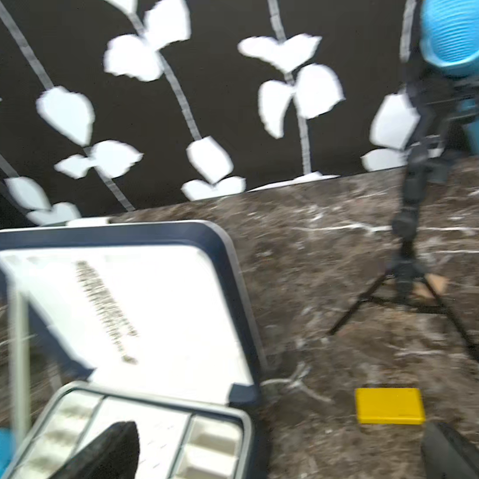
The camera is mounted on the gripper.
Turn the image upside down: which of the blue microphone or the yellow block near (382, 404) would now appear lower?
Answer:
the blue microphone
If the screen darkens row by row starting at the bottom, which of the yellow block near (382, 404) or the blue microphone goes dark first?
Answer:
the yellow block
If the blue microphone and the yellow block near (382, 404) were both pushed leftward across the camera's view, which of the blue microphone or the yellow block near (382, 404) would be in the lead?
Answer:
the yellow block
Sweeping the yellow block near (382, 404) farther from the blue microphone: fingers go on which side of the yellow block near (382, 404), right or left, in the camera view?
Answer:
right
